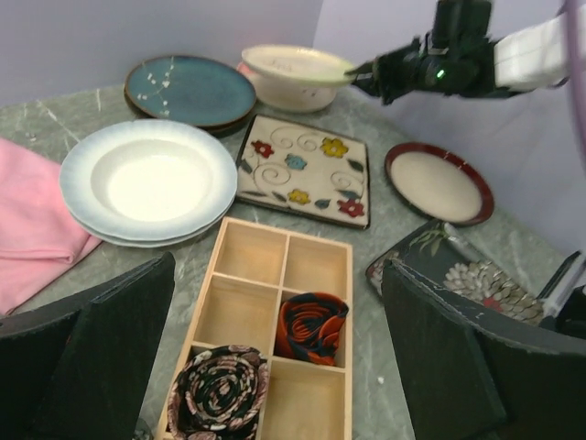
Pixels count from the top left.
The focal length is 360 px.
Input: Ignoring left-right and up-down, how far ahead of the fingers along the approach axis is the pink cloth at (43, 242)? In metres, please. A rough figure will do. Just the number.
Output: 0.14
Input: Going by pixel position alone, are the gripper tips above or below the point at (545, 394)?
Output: above
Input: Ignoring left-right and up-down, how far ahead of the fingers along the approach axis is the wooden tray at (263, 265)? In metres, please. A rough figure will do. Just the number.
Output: 0.16
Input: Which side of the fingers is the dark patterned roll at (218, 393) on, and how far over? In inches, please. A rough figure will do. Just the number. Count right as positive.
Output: -2
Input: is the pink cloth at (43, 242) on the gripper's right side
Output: no
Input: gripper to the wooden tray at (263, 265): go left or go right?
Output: left
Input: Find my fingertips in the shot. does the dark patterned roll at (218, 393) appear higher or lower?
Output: lower
